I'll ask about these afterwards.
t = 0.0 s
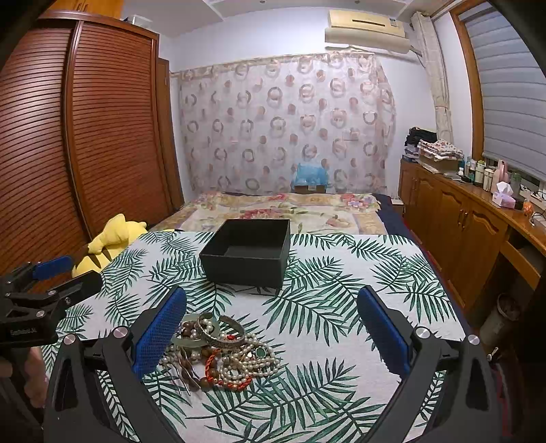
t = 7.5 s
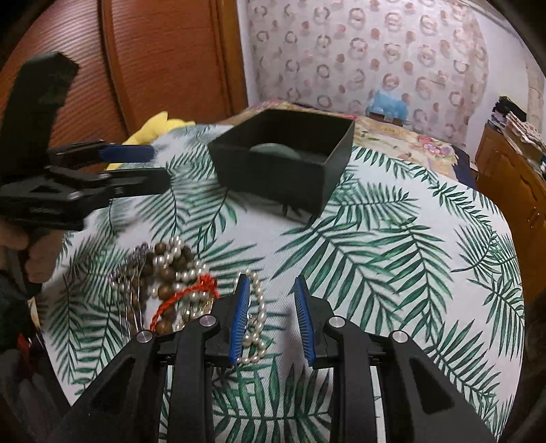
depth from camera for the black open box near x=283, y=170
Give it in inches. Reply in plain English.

About 7.0 inches from the camera.

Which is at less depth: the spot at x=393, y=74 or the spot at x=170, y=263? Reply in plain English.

The spot at x=170, y=263 is closer.

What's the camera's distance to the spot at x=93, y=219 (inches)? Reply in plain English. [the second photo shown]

The depth is 9.3 inches.

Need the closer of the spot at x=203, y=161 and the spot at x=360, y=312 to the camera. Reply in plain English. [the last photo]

The spot at x=360, y=312 is closer to the camera.

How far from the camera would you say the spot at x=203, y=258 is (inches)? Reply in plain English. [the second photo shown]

It's roughly 6.9 inches from the lens.

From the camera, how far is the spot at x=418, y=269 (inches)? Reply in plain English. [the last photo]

5.7 inches, roughly.

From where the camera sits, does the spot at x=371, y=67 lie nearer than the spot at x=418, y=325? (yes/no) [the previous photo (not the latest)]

no

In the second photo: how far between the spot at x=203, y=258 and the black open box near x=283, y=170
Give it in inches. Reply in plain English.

About 4.1 inches, straight-line.

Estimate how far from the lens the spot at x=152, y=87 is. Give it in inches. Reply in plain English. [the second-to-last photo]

The camera is 39.9 inches from the spot at x=152, y=87.

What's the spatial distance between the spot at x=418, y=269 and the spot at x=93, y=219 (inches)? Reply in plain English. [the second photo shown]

Close to 16.2 inches.

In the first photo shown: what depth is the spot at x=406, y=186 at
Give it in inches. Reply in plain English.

The spot at x=406, y=186 sits about 70.0 inches away.

